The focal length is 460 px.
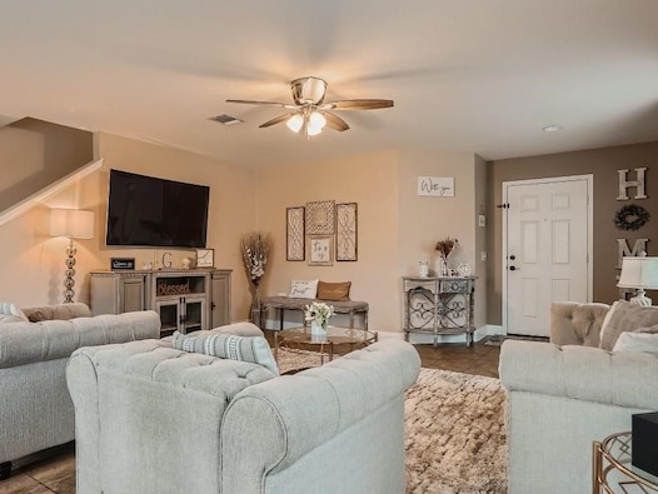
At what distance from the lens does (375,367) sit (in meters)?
1.57

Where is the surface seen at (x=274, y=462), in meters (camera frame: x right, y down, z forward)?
(-0.14, 0.53, 1.11)

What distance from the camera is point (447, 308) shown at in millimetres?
5915

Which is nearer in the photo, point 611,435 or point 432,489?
point 611,435

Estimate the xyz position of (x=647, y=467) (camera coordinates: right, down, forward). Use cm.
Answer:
(92, 64, 137)

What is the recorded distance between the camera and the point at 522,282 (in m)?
6.35

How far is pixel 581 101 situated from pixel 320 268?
3630 mm

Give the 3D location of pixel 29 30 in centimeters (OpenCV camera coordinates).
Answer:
(-184, -133, 275)

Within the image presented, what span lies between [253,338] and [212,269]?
443 centimetres

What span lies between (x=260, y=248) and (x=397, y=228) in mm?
2094

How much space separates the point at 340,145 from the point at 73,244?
10.8ft

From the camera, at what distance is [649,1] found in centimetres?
263

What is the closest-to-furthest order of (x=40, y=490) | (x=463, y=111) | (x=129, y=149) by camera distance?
1. (x=40, y=490)
2. (x=463, y=111)
3. (x=129, y=149)

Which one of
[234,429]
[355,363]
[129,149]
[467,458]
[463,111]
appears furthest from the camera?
[129,149]

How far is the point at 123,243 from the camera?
16.7 ft

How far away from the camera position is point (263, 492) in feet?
3.69

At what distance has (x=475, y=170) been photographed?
613 cm

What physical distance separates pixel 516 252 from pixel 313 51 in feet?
14.6

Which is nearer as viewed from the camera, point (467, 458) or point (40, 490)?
point (40, 490)

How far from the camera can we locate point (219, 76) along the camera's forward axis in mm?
3485

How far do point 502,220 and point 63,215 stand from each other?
5.43 meters

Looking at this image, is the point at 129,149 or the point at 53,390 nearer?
the point at 53,390

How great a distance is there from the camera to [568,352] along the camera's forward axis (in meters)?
1.81
